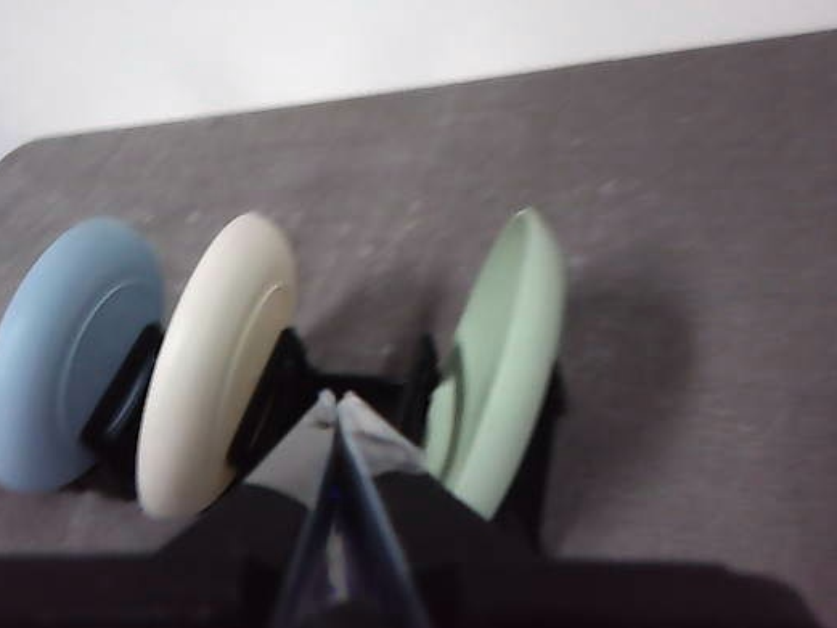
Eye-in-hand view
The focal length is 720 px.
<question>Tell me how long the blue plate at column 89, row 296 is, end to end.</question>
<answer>I make the blue plate at column 89, row 296 about 183 mm.</answer>
